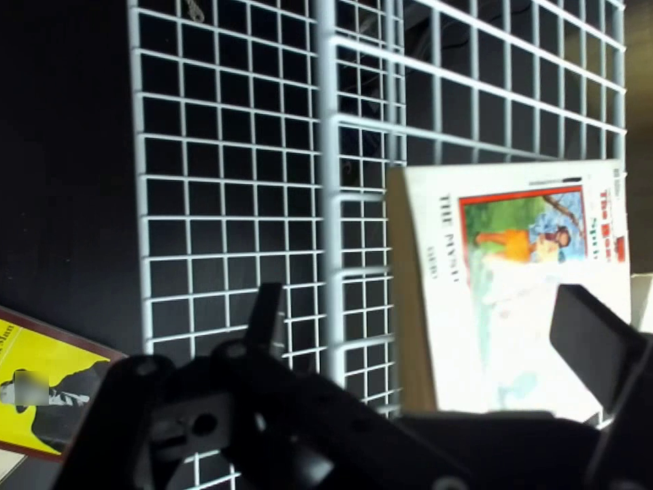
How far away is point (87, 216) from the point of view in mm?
480

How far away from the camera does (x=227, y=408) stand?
4.44 inches

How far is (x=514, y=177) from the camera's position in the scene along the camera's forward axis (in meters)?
0.232

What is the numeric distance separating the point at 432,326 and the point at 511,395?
0.204 ft

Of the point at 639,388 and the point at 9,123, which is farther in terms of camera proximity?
the point at 9,123

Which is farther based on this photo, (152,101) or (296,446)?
(152,101)

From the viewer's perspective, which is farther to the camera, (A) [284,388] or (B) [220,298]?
(B) [220,298]

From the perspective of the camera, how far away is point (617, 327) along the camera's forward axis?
12.8 centimetres

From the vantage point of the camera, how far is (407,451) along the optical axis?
75 mm

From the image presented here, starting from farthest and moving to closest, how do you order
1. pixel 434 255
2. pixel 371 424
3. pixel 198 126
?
pixel 198 126
pixel 434 255
pixel 371 424

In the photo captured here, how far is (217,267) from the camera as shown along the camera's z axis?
1.839 ft

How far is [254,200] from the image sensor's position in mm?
536

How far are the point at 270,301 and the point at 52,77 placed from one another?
1.428 ft

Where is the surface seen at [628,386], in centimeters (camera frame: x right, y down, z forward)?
(5.7, 2.7, 9.5)

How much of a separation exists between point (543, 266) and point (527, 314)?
0.027 metres

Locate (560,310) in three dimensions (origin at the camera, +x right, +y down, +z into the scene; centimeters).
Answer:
(7.2, 2.0, 15.5)

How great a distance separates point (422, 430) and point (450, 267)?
12.0 cm

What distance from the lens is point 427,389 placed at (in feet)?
0.645

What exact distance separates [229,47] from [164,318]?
31.3 centimetres

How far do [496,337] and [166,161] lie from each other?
0.412m

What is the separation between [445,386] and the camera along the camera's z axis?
0.199 m

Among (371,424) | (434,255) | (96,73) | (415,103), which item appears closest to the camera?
(371,424)

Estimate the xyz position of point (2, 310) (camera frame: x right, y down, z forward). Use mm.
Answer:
(-269, 55, 411)
